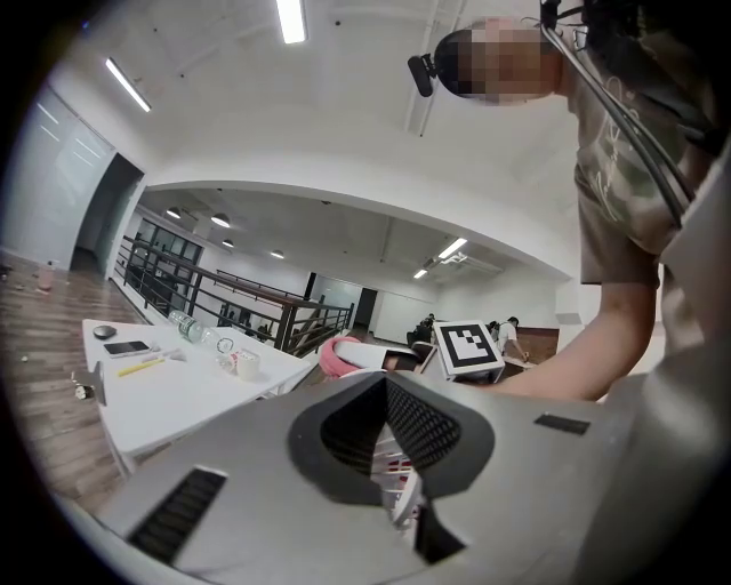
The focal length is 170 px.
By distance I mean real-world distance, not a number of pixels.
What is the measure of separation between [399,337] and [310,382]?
415.9 cm

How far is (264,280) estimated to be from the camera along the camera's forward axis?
17.900ft

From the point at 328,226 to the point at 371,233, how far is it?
136.4 cm

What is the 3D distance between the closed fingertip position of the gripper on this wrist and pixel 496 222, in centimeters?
216.3

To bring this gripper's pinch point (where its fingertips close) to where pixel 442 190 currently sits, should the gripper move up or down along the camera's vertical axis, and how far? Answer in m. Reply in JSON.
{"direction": "up", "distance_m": 1.083}

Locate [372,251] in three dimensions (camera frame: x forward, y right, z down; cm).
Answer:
(584.0, -26.7, -111.1)

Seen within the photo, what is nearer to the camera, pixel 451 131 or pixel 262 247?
pixel 451 131

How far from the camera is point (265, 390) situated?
41.8 cm

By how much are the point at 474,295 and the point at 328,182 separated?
4582 millimetres

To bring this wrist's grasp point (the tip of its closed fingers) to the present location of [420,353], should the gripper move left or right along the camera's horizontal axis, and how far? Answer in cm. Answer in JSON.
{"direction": "right", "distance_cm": 3.4}

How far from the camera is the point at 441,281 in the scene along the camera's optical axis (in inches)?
232.21

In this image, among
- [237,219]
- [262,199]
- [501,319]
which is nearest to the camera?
[501,319]

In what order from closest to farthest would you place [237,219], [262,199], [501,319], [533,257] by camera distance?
[533,257], [501,319], [262,199], [237,219]

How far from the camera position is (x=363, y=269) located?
5.781 m

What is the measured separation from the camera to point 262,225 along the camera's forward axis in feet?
16.681

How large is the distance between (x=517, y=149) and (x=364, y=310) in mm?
5631

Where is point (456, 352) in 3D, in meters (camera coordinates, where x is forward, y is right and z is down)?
(0.152, 0.073, 0.066)

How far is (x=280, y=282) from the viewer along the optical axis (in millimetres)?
5512

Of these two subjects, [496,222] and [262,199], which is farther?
[262,199]

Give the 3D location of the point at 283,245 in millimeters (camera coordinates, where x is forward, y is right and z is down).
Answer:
(5546, -3441, -1389)

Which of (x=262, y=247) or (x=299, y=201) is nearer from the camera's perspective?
(x=299, y=201)

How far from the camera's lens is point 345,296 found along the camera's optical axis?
576.0 cm

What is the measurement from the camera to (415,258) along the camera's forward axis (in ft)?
19.158

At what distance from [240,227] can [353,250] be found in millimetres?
4409

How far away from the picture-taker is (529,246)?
5.425 ft

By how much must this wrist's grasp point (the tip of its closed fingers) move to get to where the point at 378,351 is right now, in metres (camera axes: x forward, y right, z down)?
(0.070, -0.010, 0.020)

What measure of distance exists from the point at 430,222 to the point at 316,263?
4772 millimetres
